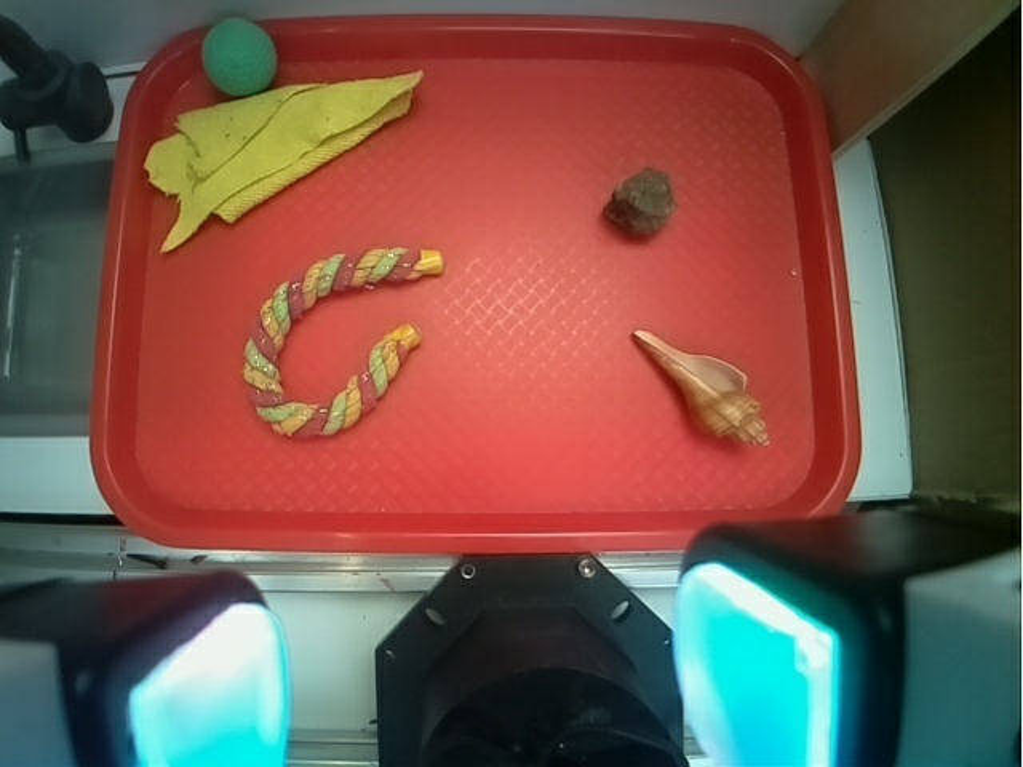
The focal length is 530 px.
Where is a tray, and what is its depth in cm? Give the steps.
Pixel: (481, 497)
Endpoints: (103, 285), (843, 285)
Apparent span = 843 - 103 = 740 px
Actual span ≈ 41.0 cm
Distance = focal length * actual span / apparent span = 530 * 41.0 / 740 = 29.4 cm
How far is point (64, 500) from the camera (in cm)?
28.3
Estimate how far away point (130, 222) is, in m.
0.287
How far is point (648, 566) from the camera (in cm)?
28.0
